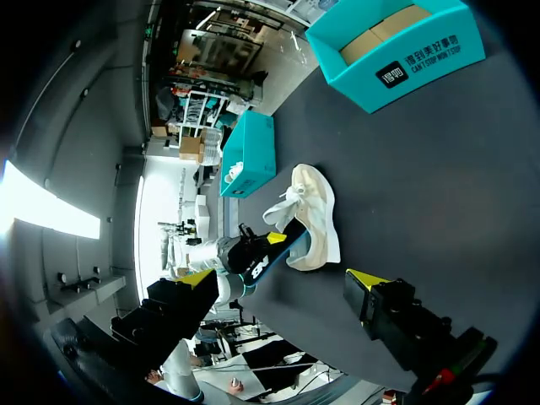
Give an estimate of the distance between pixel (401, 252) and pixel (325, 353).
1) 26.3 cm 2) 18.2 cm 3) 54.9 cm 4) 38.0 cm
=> 4)
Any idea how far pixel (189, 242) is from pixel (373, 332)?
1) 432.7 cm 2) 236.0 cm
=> 1)
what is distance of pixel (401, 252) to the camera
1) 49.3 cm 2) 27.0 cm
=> 2)
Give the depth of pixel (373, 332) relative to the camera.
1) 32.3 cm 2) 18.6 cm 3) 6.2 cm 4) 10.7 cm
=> 3)
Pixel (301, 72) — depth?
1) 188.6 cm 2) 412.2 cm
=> 1)
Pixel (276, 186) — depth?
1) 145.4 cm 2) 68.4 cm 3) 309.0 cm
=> 2)
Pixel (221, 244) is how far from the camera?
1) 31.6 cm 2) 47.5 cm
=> 2)
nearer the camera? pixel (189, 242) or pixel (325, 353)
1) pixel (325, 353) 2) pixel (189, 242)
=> 1)
